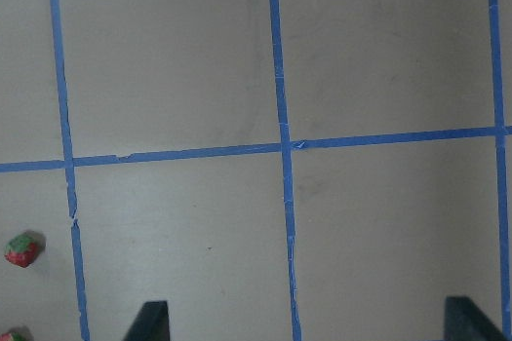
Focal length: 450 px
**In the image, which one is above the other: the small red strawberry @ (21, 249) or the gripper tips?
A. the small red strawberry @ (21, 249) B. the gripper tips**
A

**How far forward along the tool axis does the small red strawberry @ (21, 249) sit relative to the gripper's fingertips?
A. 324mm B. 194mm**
A

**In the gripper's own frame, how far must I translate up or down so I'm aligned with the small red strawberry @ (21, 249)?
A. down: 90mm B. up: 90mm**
A

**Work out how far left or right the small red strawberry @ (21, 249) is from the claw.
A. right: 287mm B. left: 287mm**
B

